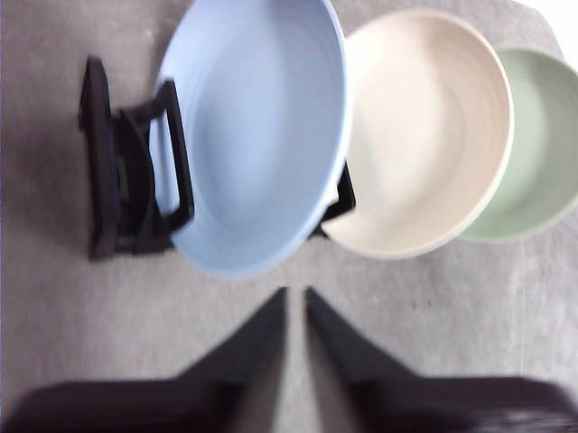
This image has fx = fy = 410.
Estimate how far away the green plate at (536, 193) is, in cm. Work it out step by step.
Real span ≈ 17.7 cm
Edge pixels: (515, 240), (550, 56)
Span in pixels = √((550 - 515)² + (240 - 56)²) = 187 px
Depth = focal length × real span / span in pixels = 410 × 17.7 / 187 = 38.8 cm
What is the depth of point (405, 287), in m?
0.45
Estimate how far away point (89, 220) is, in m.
0.32
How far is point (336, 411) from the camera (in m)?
0.08
